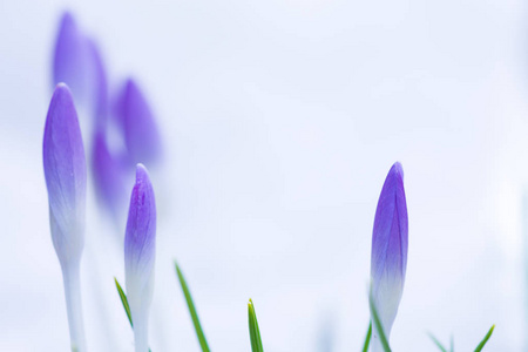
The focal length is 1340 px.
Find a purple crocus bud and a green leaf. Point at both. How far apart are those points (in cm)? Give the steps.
Purple crocus bud: at (109, 178), depth ≈ 36.5 cm
Green leaf: at (123, 300), depth ≈ 33.6 cm
Gap in the image plane ≈ 3.1 cm
Depth gap = 36.5 − 33.6 = 2.9 cm
Distance = √(gap in the image plane² + depth gap²) = √(3.1² + 2.9²) = 4.2 cm
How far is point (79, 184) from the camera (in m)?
0.314
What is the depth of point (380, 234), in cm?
29.4
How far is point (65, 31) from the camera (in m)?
0.352
